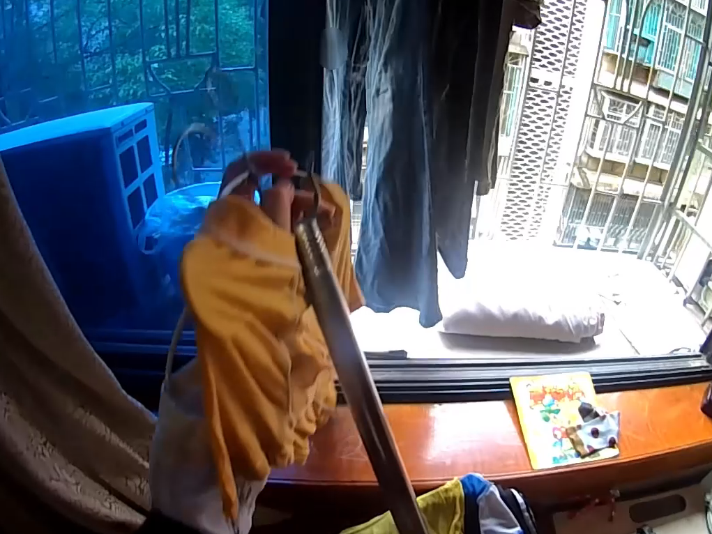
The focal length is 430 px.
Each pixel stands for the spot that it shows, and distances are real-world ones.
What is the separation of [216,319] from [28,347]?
0.44 metres

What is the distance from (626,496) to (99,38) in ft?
21.85

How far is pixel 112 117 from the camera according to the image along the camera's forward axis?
841 millimetres

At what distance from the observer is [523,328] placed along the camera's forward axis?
978 millimetres

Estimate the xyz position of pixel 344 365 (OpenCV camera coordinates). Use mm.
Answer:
(-9, 75, 324)

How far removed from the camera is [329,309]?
321 millimetres

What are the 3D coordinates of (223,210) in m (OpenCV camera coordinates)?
(-0.071, -0.031, 0.223)

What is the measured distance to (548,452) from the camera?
72.6cm

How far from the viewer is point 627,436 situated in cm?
73.8

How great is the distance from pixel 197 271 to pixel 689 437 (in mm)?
1082

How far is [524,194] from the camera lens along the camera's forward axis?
327.42 inches

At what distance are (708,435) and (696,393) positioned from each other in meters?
0.13

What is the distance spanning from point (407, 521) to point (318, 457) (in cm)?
43.3

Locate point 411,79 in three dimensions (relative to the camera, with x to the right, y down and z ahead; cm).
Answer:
(9.3, -32.7, 69.4)

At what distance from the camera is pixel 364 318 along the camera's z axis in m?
0.98

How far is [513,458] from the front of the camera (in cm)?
71.8

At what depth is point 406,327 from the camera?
39.25 inches

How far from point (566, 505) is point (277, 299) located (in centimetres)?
86.2
